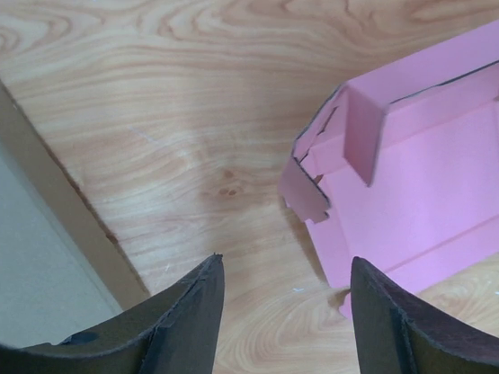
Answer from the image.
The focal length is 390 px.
### Quick one: is the pink paper box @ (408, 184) leftward of the tool tip? (Y/N)
N.

### how far is the pink paper box in front of gripper along the direction its pointing
A rough figure will do.
0.09 m in the pointing direction.

